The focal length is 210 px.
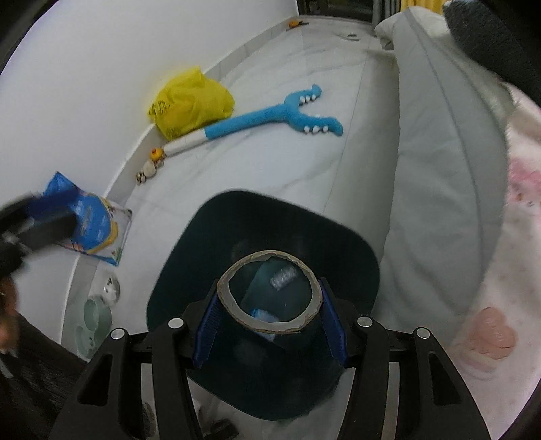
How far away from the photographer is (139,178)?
26.64 inches

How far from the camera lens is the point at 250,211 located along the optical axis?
0.276 m

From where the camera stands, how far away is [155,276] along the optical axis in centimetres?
54.2

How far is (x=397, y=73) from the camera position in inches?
26.78

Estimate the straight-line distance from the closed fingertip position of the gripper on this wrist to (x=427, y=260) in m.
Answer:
0.128

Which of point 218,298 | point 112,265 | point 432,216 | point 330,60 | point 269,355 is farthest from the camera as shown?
point 330,60

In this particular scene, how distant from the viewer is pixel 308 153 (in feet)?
1.921

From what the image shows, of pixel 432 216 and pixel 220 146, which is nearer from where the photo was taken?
pixel 432 216

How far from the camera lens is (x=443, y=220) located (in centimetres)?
12.7

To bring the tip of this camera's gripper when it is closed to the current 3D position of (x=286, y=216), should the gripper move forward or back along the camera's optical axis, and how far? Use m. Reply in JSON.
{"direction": "forward", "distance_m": 0.121}

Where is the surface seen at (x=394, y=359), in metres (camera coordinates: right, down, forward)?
(0.051, 0.054, 0.061)

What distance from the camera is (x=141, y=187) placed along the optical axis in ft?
2.249

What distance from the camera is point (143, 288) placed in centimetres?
53.8

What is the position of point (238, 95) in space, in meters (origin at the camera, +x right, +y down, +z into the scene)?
(-0.137, -0.578, 0.771)

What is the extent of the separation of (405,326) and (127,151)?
906mm

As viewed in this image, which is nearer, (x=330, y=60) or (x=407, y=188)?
(x=407, y=188)

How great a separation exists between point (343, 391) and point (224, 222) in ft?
0.819

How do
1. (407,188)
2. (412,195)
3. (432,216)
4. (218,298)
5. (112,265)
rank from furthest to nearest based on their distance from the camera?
(112,265), (407,188), (412,195), (432,216), (218,298)

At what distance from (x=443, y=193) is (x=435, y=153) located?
0.060 meters

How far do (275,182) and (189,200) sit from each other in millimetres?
269

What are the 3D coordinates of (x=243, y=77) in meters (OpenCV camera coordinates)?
(-0.131, -0.751, 0.836)

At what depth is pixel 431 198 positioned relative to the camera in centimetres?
15.1

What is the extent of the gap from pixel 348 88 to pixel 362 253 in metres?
0.804

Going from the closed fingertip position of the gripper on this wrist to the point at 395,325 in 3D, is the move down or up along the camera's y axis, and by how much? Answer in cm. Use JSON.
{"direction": "down", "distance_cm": 4.8}

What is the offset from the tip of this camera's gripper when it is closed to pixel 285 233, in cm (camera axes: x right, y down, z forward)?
(2.2, -2.8, 17.9)

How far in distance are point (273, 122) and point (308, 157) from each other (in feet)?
0.685

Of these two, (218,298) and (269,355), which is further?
(269,355)
